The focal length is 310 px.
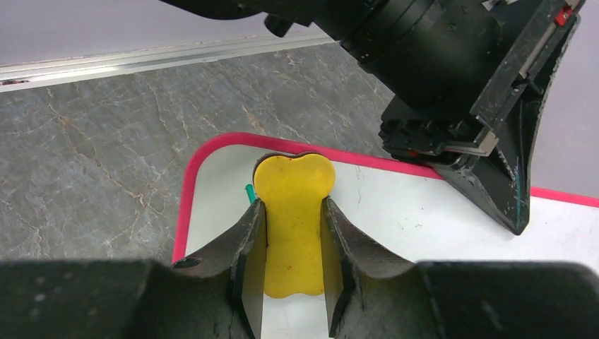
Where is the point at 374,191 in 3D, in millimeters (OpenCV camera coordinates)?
(44, 12, 175)

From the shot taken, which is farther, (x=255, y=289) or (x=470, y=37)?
(x=470, y=37)

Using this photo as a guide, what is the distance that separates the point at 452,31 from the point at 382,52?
30mm

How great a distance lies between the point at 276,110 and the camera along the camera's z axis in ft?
1.35

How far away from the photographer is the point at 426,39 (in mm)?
133

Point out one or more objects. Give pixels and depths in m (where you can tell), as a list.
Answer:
- board (424, 234): 0.186 m
- yellow eraser (294, 212): 0.137 m
- short green stroke (249, 191)

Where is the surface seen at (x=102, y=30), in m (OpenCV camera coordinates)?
(-0.260, -0.186, 0.401)

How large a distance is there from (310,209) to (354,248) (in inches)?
2.10

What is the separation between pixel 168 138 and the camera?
1.168 ft

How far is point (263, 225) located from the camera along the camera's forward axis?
124 millimetres

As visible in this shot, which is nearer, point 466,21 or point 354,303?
point 354,303

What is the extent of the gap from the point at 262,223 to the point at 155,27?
42.1cm

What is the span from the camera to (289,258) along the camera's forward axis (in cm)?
13.8

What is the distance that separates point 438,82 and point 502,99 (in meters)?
0.03

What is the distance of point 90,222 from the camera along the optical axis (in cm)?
29.7

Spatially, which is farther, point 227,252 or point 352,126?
point 352,126

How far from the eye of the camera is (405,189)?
0.18 metres

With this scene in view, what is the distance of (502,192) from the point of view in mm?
177
